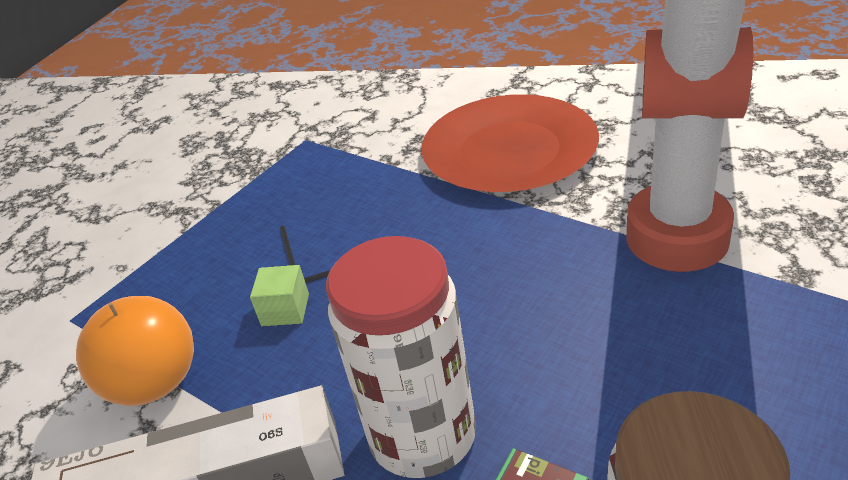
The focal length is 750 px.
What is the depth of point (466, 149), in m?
0.736
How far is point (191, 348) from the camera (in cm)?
53.8
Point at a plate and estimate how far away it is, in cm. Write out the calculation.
Location: (510, 143)
Opposite edges: (422, 149), (598, 136)
Span in pixels = sqrt((598 - 422)**2 + (149 - 136)**2) = 176 px
Physical span ~ 16.8 cm
Depth = focal length * physical span / span in pixels = 750 * 16.8 / 176 = 71.6 cm
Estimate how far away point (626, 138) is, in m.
0.721
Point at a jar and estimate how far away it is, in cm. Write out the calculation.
Location: (403, 353)
Opposite edges: (347, 374), (462, 339)
Span in pixels = sqrt((462 - 347)**2 + (374 - 339)**2) = 120 px
Physical span ~ 6.7 cm
Depth = focal length * physical span / span in pixels = 750 * 6.7 / 120 = 41.9 cm
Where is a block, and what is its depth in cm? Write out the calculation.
Location: (280, 295)
Opposite edges: (277, 266), (281, 324)
Span in pixels = sqrt((281 - 277)**2 + (324 - 266)**2) = 58 px
Physical span ~ 4.5 cm
Depth = focal length * physical span / span in pixels = 750 * 4.5 / 58 = 58.2 cm
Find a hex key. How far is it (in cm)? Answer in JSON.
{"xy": [292, 259], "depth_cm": 64.3}
